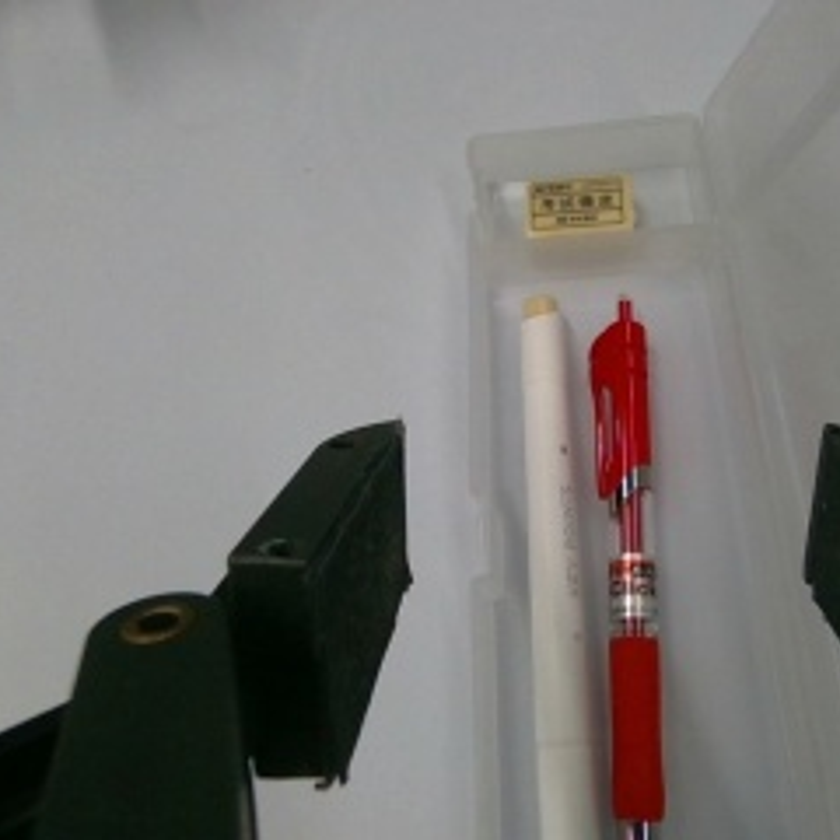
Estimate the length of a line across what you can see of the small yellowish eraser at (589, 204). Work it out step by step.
Real span ~ 3.1 cm
Opposite edges: (528, 210), (632, 201)
Span in the image = sqrt((632 - 528)**2 + (210 - 201)**2) = 104 px
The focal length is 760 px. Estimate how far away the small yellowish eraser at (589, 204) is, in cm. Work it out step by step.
Depth = focal length * real span / span in the image = 760 * 3.1 / 104 = 22.7 cm
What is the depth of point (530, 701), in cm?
18.4
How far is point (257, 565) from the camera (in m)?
0.068
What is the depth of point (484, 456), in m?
0.211
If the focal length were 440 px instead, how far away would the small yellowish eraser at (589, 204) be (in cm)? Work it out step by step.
Depth = focal length * real span / span in the image = 440 * 3.1 / 104 = 13.1 cm
